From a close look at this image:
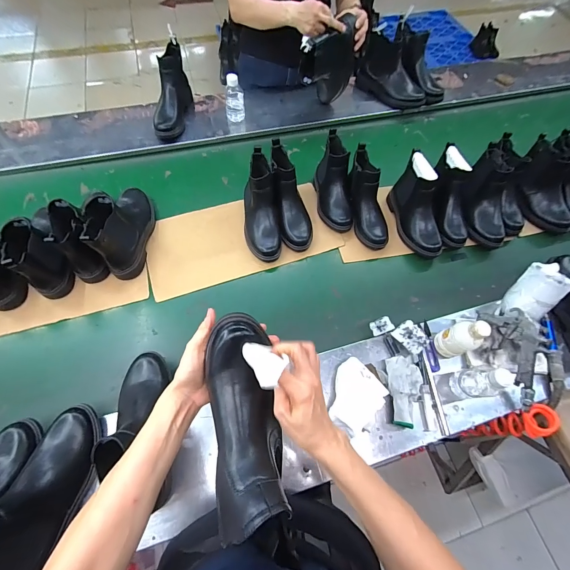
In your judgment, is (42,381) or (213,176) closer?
(42,381)

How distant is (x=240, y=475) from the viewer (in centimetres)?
31.1

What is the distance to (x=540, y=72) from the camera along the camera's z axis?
4.269 ft

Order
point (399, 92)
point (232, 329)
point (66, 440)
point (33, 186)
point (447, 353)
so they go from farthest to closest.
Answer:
point (399, 92)
point (33, 186)
point (447, 353)
point (66, 440)
point (232, 329)

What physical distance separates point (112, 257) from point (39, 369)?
0.985 feet

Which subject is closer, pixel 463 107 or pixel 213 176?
pixel 213 176

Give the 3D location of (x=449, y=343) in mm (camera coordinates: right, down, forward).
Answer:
(350, 124, 627)

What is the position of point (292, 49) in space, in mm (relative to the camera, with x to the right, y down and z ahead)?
(27, -809, 1016)

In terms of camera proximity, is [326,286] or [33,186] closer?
[326,286]

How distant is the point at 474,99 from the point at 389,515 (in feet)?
4.738

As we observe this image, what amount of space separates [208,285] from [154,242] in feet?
0.651

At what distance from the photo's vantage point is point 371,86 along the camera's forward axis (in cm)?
115.3

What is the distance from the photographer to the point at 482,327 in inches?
21.81

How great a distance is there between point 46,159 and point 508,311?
1346 mm

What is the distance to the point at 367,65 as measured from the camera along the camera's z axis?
3.679 feet

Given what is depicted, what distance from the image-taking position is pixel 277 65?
3.485 feet

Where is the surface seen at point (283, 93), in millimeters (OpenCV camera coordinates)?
(-4, -727, 1119)

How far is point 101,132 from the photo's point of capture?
98.7cm

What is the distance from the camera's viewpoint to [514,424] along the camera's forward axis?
0.663 m

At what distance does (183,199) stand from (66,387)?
0.575m

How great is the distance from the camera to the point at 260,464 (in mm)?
321

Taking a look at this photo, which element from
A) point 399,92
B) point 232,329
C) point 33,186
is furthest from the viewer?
point 399,92

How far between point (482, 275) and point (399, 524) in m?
0.716
